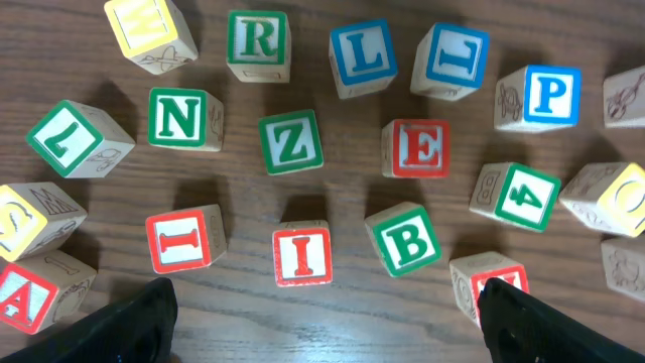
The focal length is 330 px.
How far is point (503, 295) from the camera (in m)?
0.08
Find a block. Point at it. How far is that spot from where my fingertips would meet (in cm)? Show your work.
Where the fingertips would meet: pixel (321, 297), depth ~ 9.5 cm
Block: pixel (450, 58), depth ~ 17.0 cm
Ahead = object depth - fingertip depth = 17.0 - 9.5 = 7.5 cm
Right of the fingertips ~ 6.7 cm
Down from the fingertips ~ -9.8 cm
Straight-line distance = sqrt(ahead**2 + right**2 + down**2) = sqrt(7.5**2 + 6.7**2 + (-9.8)**2) = 14.0 cm
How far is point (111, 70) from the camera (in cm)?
19.6
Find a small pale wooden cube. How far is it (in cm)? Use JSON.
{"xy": [45, 281], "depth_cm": 16.8}
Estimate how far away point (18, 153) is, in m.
0.20
